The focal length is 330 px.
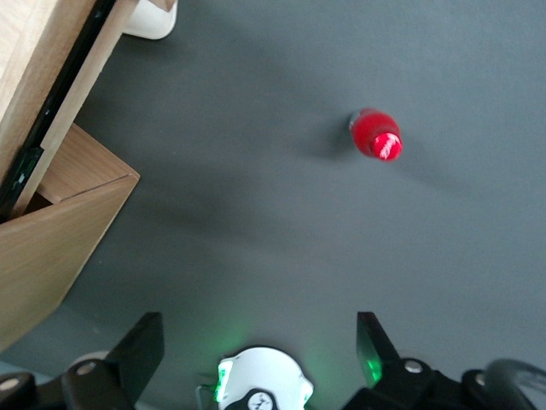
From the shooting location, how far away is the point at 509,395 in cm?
8.3

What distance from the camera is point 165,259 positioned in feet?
2.00

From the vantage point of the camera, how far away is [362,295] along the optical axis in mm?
578

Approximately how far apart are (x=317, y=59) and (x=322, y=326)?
458 millimetres

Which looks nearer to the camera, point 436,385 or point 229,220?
point 436,385

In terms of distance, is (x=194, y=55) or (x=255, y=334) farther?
(x=255, y=334)

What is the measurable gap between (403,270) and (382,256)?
4.3cm

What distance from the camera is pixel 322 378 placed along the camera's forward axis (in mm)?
653

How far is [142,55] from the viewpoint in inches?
19.42

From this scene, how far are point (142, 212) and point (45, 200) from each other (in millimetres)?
190

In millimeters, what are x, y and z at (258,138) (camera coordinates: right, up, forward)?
(-30, 103, 512)

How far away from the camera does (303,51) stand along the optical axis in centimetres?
46.3

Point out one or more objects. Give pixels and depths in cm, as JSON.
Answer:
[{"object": "small red bottle", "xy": [377, 138], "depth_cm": 31.2}]

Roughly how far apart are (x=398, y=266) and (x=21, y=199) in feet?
1.73

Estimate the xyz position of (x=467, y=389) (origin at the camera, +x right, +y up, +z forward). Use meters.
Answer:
(0.054, -0.052, 0.091)

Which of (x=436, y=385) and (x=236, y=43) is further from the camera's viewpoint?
(x=236, y=43)

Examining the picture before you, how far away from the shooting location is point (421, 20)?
431mm

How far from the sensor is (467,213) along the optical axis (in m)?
0.51
